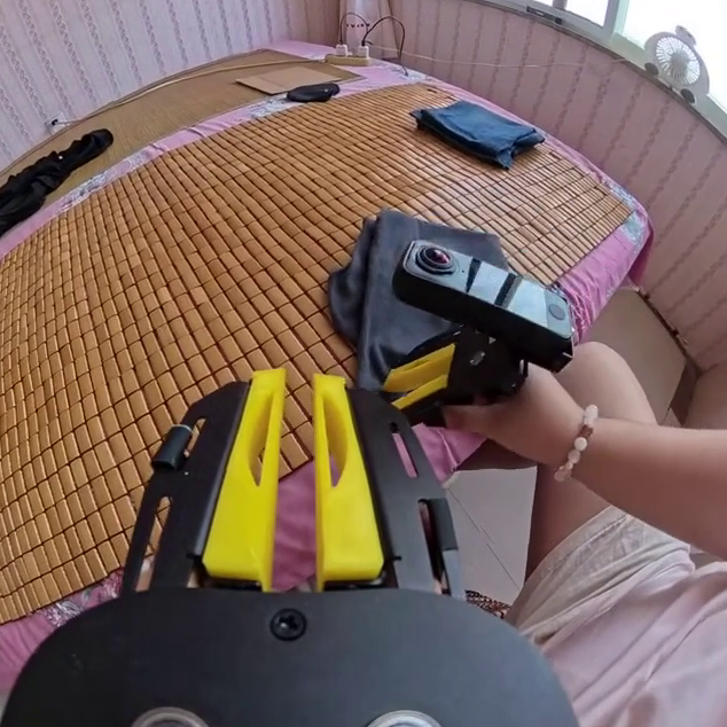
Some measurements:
Operator: How far does point [114, 545] lie from the point of view of this shot in cm? No need to be exact.
Robot: 26 cm
Operator: Camera distance of point [87, 282] in cm? No need to be exact.
Robot: 43 cm
Operator: How far is point [18, 430] from me, looking through this camera in cm? No need to be exact.
Robot: 30 cm
Operator: What's the distance from my viewpoint to point [265, 212] in cm? No need to be exact.
Robot: 52 cm
